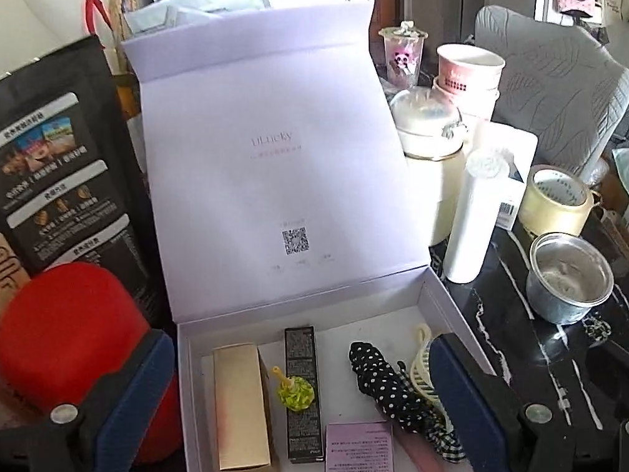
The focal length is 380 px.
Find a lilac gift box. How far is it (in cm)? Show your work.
Pixel: (276, 167)
Edge pixels: (174, 319), (439, 280)
Size in pixels = sqrt((439 - 174)^2 + (319 - 280)^2) = 268 px
Actual size ≈ 22.5 cm
Depth = focal length * actual size / size in pixels = 380 * 22.5 / 268 = 31.9 cm
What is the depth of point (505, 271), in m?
0.377
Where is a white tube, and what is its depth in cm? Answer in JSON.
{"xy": [481, 195], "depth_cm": 30.2}
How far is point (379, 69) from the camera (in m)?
0.754
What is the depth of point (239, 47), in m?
0.317
